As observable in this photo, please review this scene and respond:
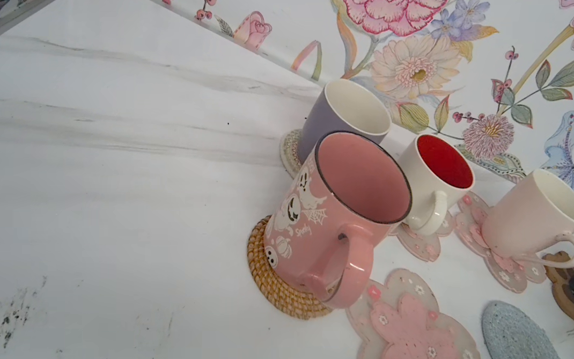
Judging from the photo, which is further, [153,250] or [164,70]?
[164,70]

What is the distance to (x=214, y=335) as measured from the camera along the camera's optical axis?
287 millimetres

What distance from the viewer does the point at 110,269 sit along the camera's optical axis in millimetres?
285

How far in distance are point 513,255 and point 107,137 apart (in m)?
0.526

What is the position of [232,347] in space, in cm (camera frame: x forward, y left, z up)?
(28.6, 4.4, -12.4)

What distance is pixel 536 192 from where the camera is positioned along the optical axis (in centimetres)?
43.8

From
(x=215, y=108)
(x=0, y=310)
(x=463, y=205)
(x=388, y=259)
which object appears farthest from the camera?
(x=463, y=205)

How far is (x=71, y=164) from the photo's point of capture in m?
0.325

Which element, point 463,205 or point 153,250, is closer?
point 153,250

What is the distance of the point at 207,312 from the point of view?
296 mm

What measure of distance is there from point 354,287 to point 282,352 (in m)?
0.104

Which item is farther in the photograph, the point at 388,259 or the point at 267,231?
the point at 388,259

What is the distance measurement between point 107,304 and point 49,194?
0.344 ft

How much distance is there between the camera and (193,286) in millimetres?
304

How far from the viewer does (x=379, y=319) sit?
14.12 inches

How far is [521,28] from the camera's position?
1.795 feet

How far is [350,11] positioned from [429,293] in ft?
1.305

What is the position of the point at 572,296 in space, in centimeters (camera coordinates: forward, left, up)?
(50.7, -39.6, -15.2)

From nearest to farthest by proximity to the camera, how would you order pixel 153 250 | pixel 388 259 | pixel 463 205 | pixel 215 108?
pixel 153 250 → pixel 388 259 → pixel 215 108 → pixel 463 205

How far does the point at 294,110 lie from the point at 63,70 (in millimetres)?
284

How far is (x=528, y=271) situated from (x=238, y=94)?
1.516 ft

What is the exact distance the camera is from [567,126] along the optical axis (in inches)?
25.06

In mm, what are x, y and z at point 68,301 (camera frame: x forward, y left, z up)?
(259, 158, -82)
